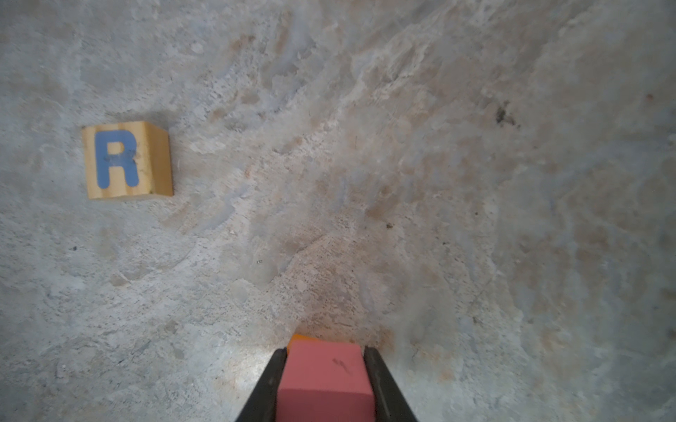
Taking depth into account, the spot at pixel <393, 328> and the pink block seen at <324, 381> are 0.053 meters apart.
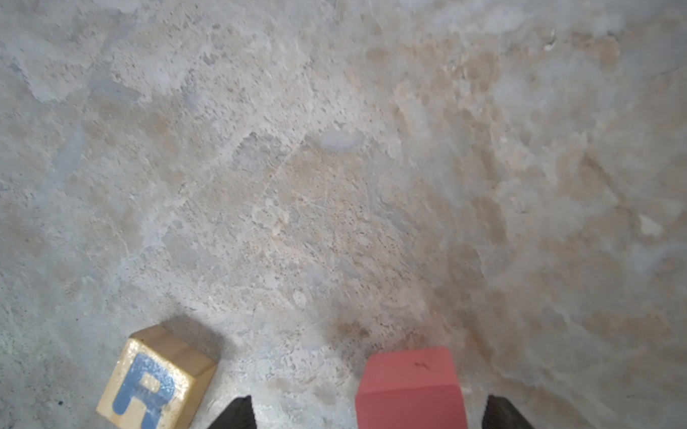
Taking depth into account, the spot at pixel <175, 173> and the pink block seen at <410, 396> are 0.117 meters apart.
